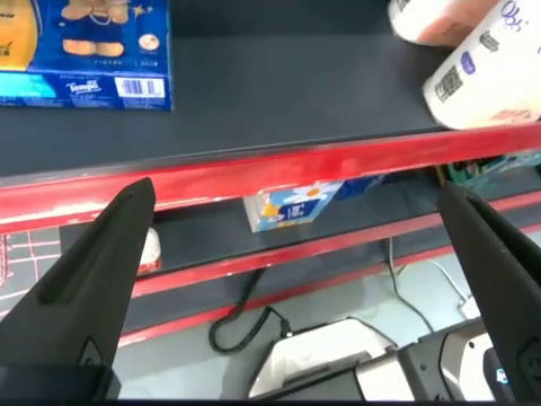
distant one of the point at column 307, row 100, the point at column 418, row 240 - The point at column 418, row 240.
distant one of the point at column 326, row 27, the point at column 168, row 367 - The point at column 168, row 367.
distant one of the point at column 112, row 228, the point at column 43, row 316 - The point at column 112, row 228.
